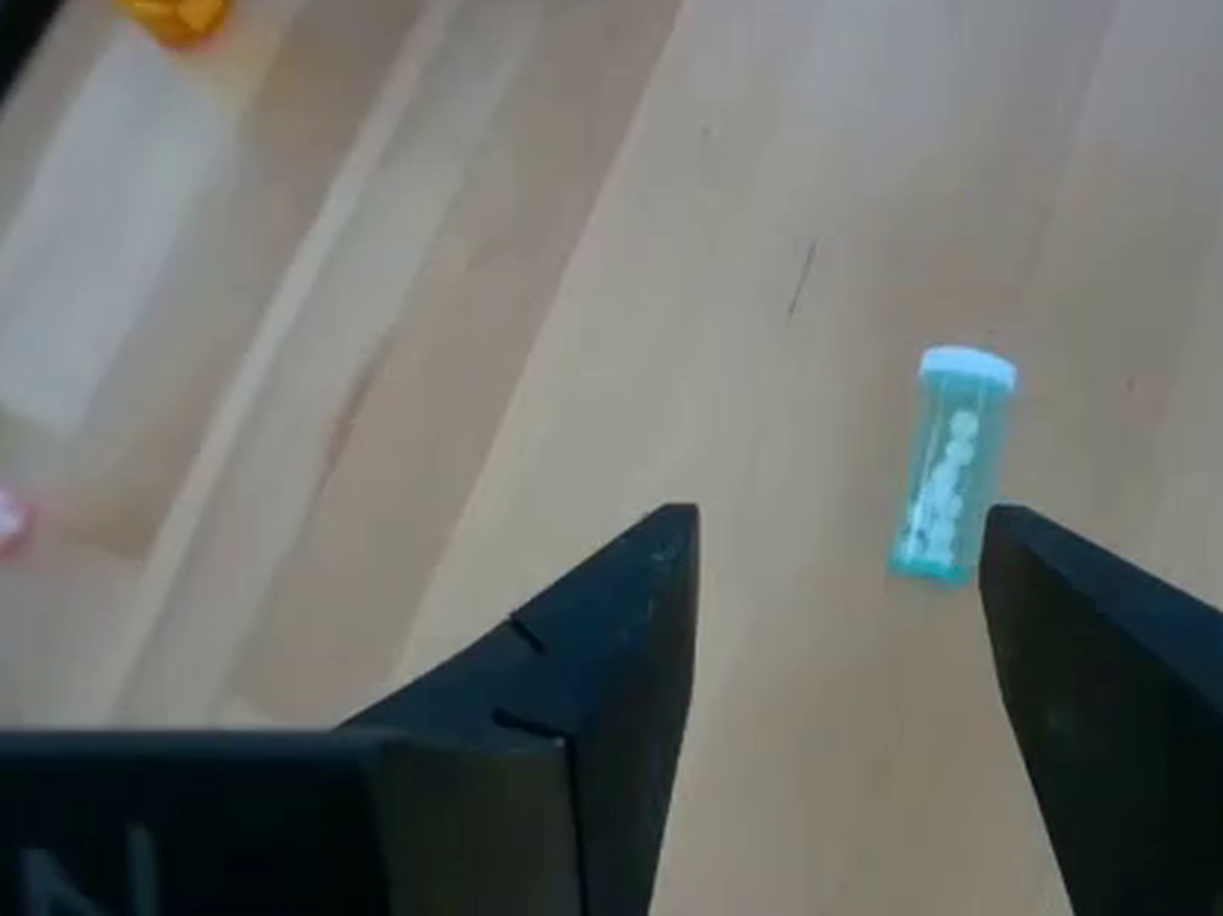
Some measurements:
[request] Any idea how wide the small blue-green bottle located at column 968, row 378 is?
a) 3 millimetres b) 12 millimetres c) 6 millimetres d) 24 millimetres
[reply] d
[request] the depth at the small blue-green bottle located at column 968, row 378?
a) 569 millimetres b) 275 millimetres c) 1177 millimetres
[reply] b
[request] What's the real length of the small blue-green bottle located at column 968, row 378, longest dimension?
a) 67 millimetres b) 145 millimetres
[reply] a
